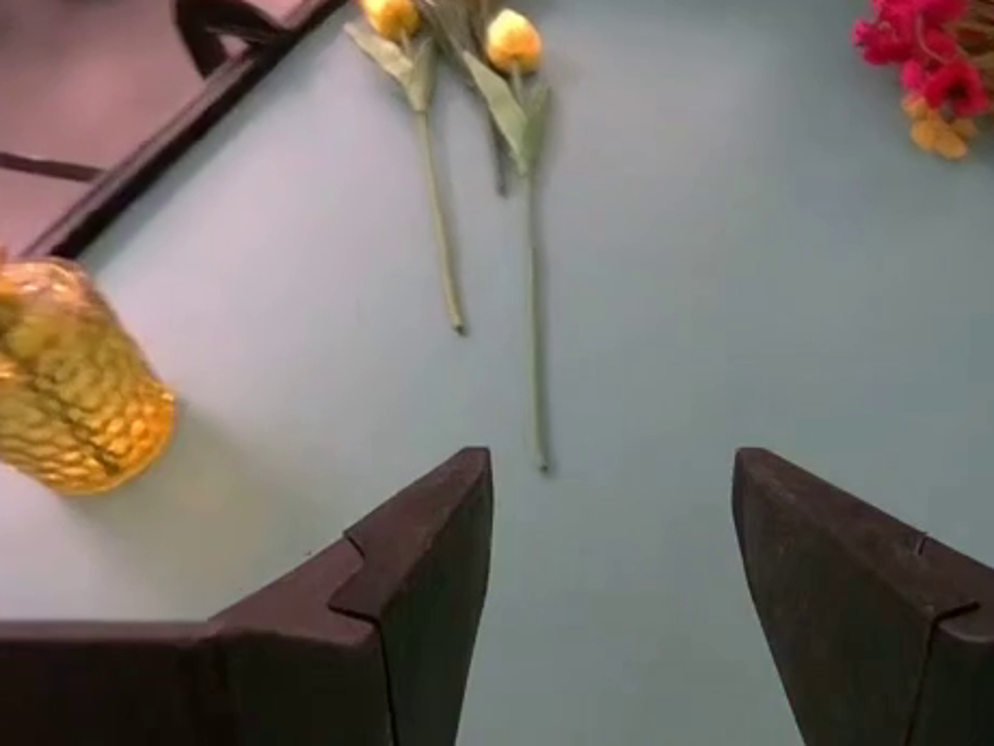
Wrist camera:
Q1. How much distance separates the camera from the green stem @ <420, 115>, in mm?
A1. 432 millimeters.

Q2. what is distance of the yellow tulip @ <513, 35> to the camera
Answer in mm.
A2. 439 millimeters.

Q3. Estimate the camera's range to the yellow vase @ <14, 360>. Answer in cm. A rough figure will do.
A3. 24 centimeters.

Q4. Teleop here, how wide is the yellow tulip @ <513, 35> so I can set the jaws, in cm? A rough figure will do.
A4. 3 centimeters.

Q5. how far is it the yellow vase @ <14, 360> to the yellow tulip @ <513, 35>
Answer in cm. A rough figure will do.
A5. 33 centimeters.

